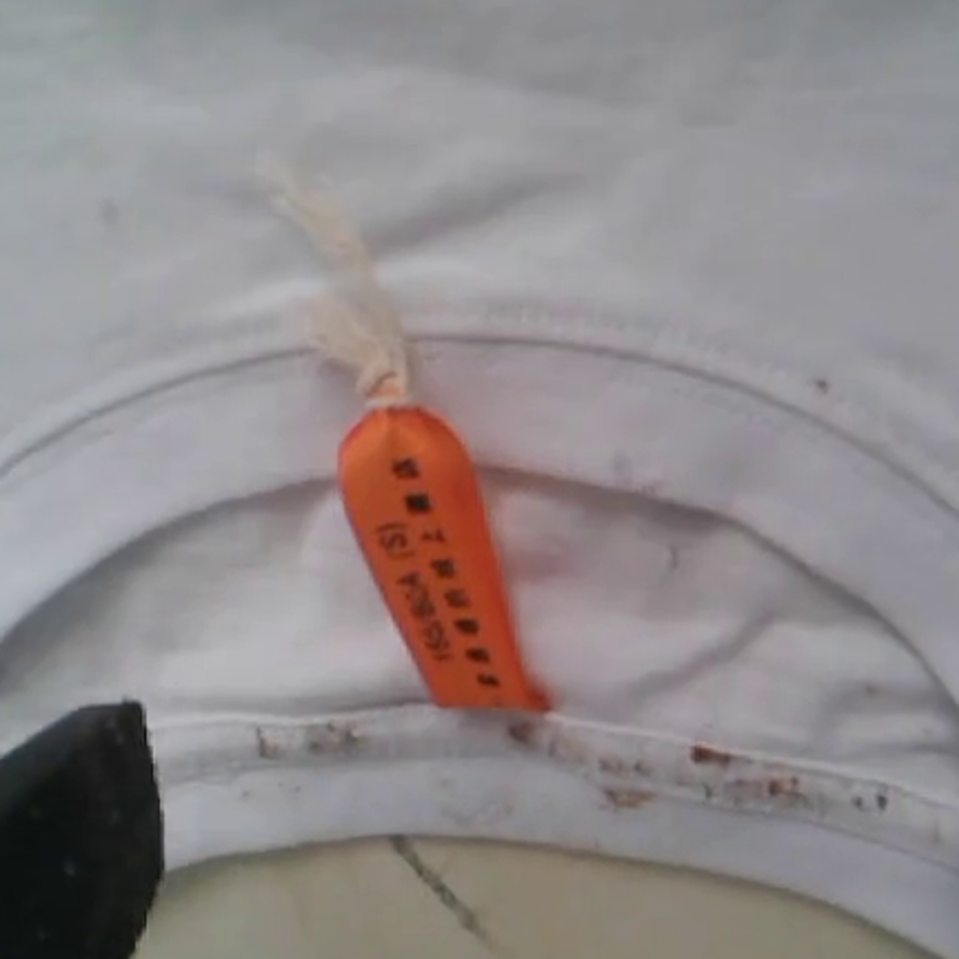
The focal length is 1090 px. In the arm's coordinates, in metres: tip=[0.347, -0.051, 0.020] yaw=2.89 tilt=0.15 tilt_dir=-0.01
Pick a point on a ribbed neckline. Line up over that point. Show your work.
Ribbed neckline: pixel (598, 766)
Going straight down, the gripper lands at: (619, 612)
Offset right in the image ≈ -0.002 m
Offset up in the image ≈ -0.024 m
Image right, in the arm's axes = (cos(yaw), sin(yaw)) = (cos(2.89), sin(2.89)) = (-0.969, 0.249)
Image up, in the arm's axes = (-sin(yaw), cos(yaw)) = (-0.249, -0.969)
Move = offset right × image right + offset up × image up = -0.002 × (-0.969, 0.249) + (-0.024) × (-0.249, -0.969) = (0.008, 0.023) m
Target = tip + move = (0.347, -0.051) + (0.008, 0.023) = (0.355, -0.028) m
Distance to move = √(0.008² + 0.023²) = 0.024 m
Lined up before moving (within 0.02 m)? 0.024 ≥ 0.02, so no
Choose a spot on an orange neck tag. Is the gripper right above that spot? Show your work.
Orange neck tag: pixel (438, 558)
Going straight down, the gripper lands at: (619, 612)
Offset right in the image ≈ -0.021 m
Offset up in the image ≈ 0.014 m
Image right, in the arm's axes = (cos(yaw), sin(yaw)) = (cos(2.89), sin(2.89)) = (-0.969, 0.249)
Image up, in the arm's axes = (-sin(yaw), cos(yaw)) = (-0.249, -0.969)
Move = offset right × image right + offset up × image up = -0.021 × (-0.969, 0.249) + 0.014 × (-0.249, -0.969) = (0.017, -0.019) m
Target = tip + move = (0.347, -0.051) + (0.017, -0.019) = (0.364, -0.070) m
Distance to move = √(0.017² + (-0.019)²) = 0.025 m
Lined up (within 0.02 m)? 0.025 ≥ 0.02, so no
